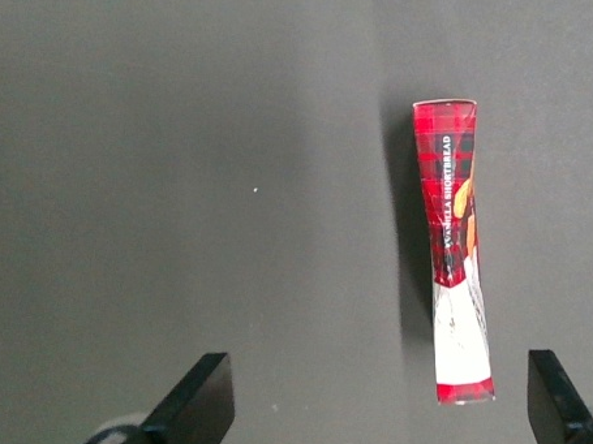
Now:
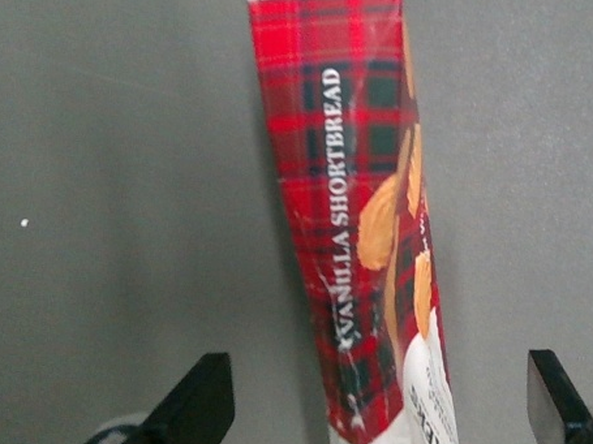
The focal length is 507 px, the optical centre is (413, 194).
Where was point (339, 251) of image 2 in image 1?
[447, 209]
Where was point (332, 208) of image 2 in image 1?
[445, 192]
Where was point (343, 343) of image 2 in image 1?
[446, 245]
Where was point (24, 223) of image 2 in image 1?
[255, 190]
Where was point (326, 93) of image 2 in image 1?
[444, 146]
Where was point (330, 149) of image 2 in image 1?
[445, 168]
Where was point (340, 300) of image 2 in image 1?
[446, 228]
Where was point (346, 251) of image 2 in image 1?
[449, 209]
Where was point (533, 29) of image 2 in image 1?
[539, 94]
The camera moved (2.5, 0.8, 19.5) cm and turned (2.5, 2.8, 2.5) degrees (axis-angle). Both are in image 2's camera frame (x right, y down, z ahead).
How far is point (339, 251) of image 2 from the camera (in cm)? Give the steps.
In image 1: (447, 209)
Lens distortion: small
With the camera's turn undone = (447, 209) rotated by (-2.5, -2.8, -2.5) degrees = (423, 230)
Shift in x = 423 - 339 = 84 px
Pixels from centre = 423 - 413 = 10 px
Depth = (focal length × move right - pixels from centre × move ahead) / shift = (507 × 2.5 - 10 × 19.5) / 84 = (1267.5 - 195) / 84 = 1072.5 / 84 = 12.8 cm
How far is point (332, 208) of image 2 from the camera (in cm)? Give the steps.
In image 1: (445, 192)
Lens distortion: small
With the camera's turn undone = (445, 192) rotated by (-2.5, -2.8, -2.5) degrees = (421, 213)
Shift in x = 421 - 332 = 89 px
Pixels from centre = 421 - 413 = 8 px
Depth = (focal length × move right - pixels from centre × move ahead) / shift = (507 × 2.5 - 8 × 19.5) / 89 = (1267.5 - 156) / 89 = 1111.5 / 89 = 12.5 cm
